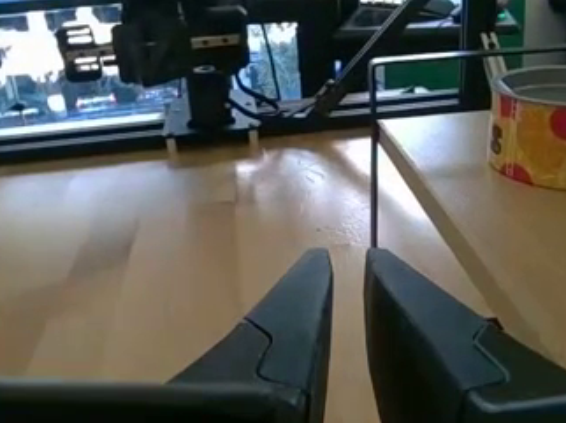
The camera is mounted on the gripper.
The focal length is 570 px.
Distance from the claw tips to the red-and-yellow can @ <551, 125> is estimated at 142 mm.
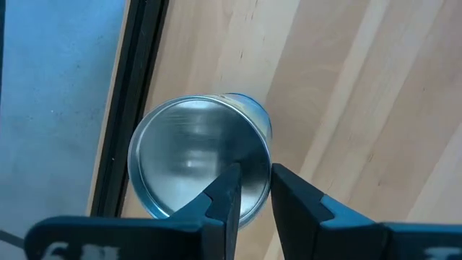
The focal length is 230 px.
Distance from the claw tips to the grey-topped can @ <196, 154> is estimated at 28 mm.
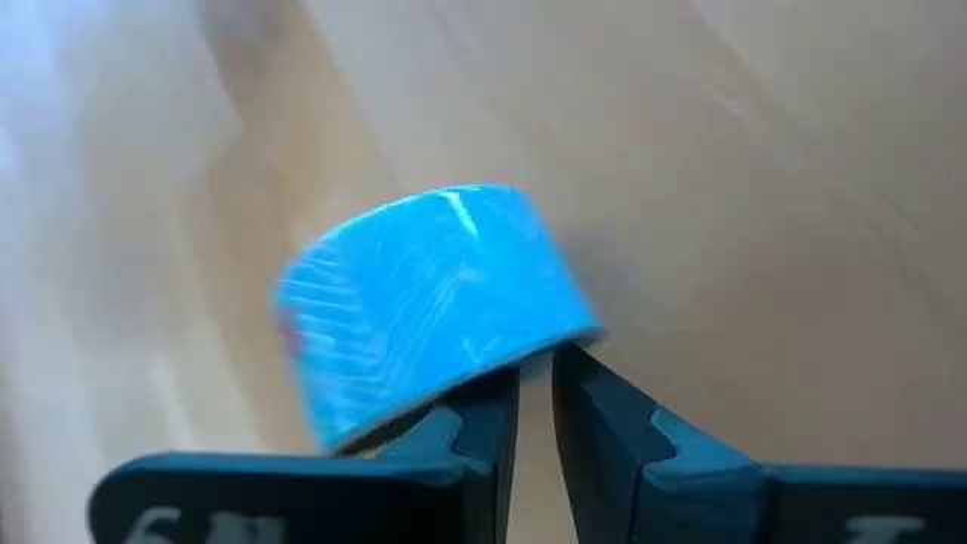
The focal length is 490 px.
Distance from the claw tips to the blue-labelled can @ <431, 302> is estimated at 33 mm.
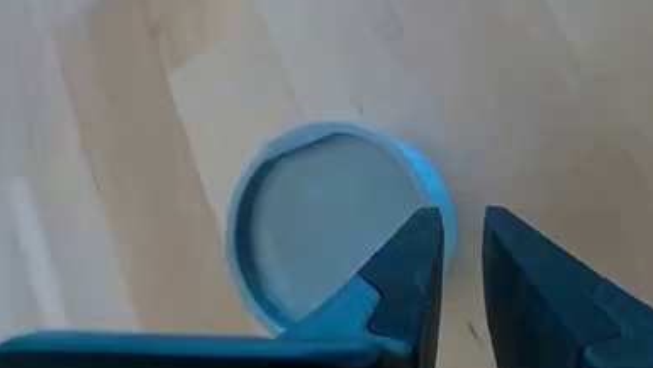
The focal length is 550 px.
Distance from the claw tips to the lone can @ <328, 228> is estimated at 60 mm.
